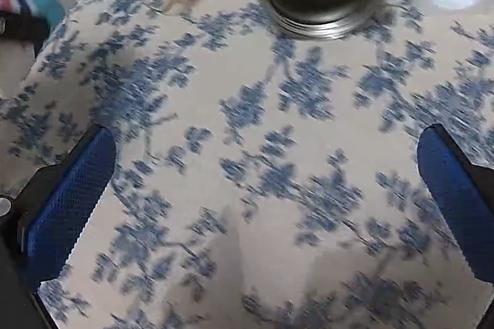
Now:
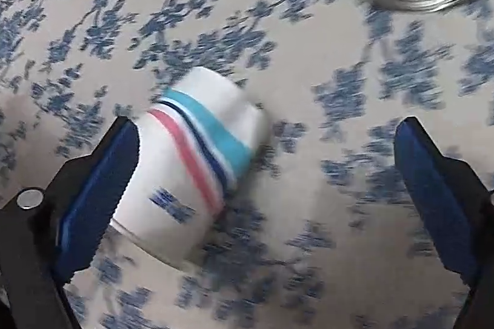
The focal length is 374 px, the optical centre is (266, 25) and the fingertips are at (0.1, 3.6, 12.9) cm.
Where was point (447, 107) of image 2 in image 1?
[339, 117]
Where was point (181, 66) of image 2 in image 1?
[116, 85]
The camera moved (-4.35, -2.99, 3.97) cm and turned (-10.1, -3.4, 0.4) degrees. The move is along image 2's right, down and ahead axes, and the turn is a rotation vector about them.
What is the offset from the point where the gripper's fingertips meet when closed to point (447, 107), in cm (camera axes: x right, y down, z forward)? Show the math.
Same point in image 1: (339, 117)
Lens distortion: too large to triangulate
Depth by eye ≈ 19.2 cm
Right of the camera ≈ 10.4 cm
Down from the camera ≈ 4.7 cm
Offset = (right, down, depth) - fingertips = (10.4, 4.7, 19.2) - (0.1, 3.6, 12.9) = (10.3, 1.1, 6.3) cm
Would the fingertips close on that exact spot? no
